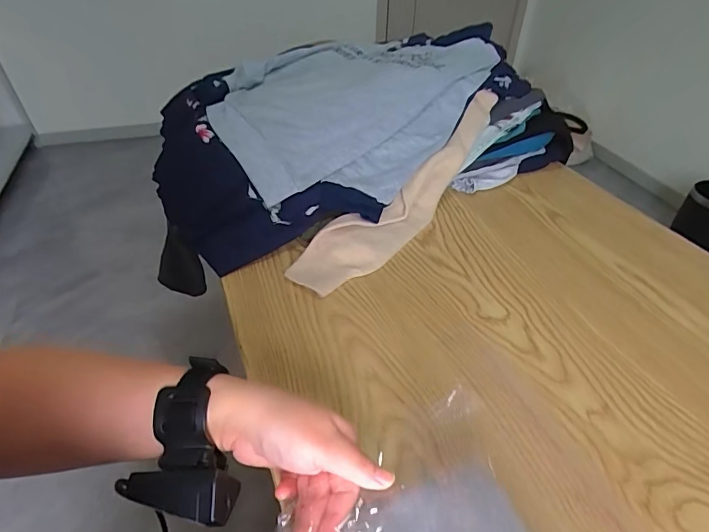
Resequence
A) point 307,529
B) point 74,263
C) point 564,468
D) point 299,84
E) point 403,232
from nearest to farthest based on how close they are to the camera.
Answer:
point 307,529 < point 564,468 < point 403,232 < point 299,84 < point 74,263

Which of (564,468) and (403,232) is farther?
(403,232)

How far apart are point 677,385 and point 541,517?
0.20 meters

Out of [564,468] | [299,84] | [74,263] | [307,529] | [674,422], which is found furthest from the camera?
[74,263]

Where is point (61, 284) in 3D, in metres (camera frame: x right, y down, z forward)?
(-1.082, 0.068, 1.632)

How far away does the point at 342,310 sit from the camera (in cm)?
48.9

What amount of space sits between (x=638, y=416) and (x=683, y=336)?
0.438 feet

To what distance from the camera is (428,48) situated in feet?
2.66

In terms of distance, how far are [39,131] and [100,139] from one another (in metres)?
0.41

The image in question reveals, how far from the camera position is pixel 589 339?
1.520 ft

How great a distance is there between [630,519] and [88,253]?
1821 mm

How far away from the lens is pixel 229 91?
0.69m

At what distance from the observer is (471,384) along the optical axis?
416mm

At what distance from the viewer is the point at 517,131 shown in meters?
0.71

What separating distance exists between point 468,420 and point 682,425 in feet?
0.62

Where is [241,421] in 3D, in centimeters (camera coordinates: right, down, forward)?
(-7.4, 10.1, 28.7)

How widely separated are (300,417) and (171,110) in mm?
763

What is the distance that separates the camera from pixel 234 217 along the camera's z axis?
0.60 m

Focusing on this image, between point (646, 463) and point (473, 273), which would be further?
point (473, 273)

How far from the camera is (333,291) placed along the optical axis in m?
0.51

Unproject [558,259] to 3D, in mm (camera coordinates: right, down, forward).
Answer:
(262, -8, 568)

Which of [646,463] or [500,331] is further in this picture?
[500,331]

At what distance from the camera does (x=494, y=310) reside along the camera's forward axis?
0.49 metres
